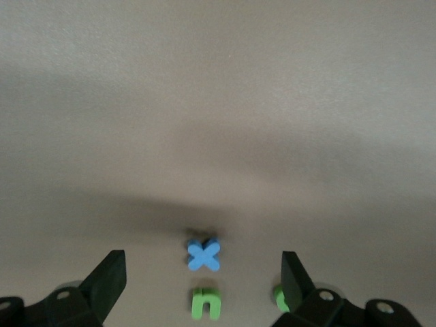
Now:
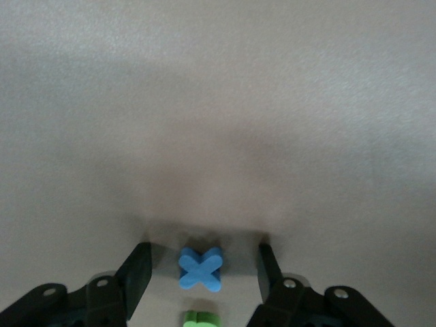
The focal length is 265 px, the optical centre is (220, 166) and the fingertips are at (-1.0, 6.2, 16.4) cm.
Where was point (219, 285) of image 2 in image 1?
[218, 266]
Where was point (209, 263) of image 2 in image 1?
[211, 249]
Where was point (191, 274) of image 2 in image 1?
[197, 258]
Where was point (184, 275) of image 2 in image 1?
[192, 260]
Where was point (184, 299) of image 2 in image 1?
[191, 279]
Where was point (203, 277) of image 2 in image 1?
[207, 260]
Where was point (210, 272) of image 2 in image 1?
[212, 256]
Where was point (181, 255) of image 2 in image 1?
[189, 244]
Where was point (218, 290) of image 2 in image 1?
[218, 269]
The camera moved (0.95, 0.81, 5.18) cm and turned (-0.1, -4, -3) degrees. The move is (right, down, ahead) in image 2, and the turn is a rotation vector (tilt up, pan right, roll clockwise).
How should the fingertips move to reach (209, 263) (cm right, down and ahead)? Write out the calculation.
Same point in image 1: (211, 249)
Lens distortion: small
Without the rotation = (211, 249) rotated by (0.1, 4, 3) degrees = (225, 248)
Disparity in x = 225 - 209 = 16 px
Pixels from centre = 225 - 220 = 5 px
Depth = (focal length * move right - pixels from centre * move ahead) / disparity = (265 * 0.95 - 5 * 5.18) / 16 = (251.75 - 25.9) / 16 = 225.85 / 16 = 14.1 cm
Right of the camera = (x - centre x) * depth / focal length = (209 - 220) * 14.1 / 265 = -0.6 cm
Down from the camera = (y - centre y) * depth / focal length = (263 - 166) * 14.1 / 265 = 5.2 cm
From the fingertips = (right, down, depth) - fingertips = (-0.6, 5.2, 14.1) - (-1.0, 6.2, 16.4) = (0.4, -1.0, -2.3) cm
Between the fingers? maybe
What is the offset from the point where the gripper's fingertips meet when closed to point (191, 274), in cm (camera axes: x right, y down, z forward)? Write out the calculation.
Same point in image 1: (197, 258)
Lens distortion: small
Without the rotation = (197, 258) rotated by (0.1, 4, 3) degrees = (211, 256)
Disparity in x = 211 - 191 = 20 px
Pixels from centre = 211 - 220 = -9 px
Depth = (focal length * move right - pixels from centre * move ahead) / disparity = (265 * 0.95 - (-9) * 5.18) / 20 = (251.75 - (-46.62)) / 20 = 298.37 / 20 = 14.9 cm
Right of the camera = (x - centre x) * depth / focal length = (191 - 220) * 14.9 / 265 = -1.6 cm
Down from the camera = (y - centre y) * depth / focal length = (274 - 166) * 14.9 / 265 = 6.1 cm
From the fingertips = (right, down, depth) - fingertips = (-1.6, 6.1, 14.9) - (-1.0, 6.2, 16.4) = (-0.6, -0.1, -1.5) cm
Between the fingers? yes
